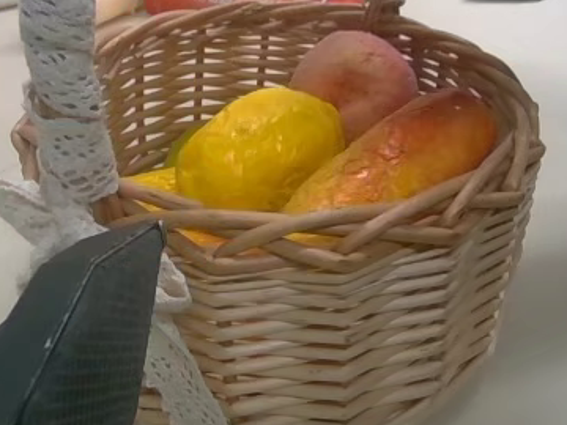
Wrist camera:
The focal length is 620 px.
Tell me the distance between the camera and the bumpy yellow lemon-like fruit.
approximately 21.3 centimeters
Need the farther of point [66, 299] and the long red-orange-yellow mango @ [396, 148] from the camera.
the long red-orange-yellow mango @ [396, 148]
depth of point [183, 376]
approximately 16.7 centimeters
